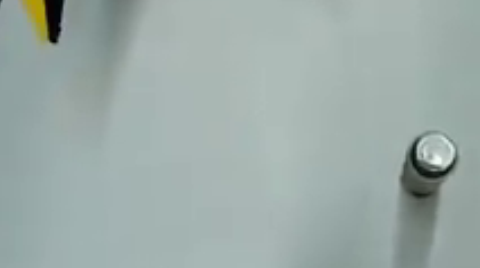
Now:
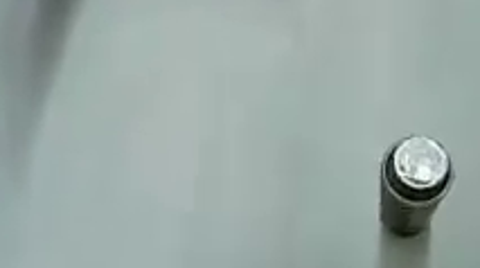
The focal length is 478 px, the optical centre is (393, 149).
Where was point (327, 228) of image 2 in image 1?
[358, 187]
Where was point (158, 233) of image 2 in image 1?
[219, 183]
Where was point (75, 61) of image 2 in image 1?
[142, 33]
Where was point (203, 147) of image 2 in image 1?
[259, 115]
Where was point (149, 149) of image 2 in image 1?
[212, 114]
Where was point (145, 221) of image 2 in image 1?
[208, 174]
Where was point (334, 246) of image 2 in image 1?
[363, 201]
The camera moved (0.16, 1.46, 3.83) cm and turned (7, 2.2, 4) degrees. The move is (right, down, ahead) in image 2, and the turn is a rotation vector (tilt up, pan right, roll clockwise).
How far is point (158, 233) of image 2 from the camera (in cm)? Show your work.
In image 1: (219, 183)
Lens distortion: too large to triangulate
Estimated depth ~ 15.0 cm
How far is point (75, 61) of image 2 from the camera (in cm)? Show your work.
In image 1: (142, 33)
Lens distortion: too large to triangulate
Estimated depth ~ 16.9 cm
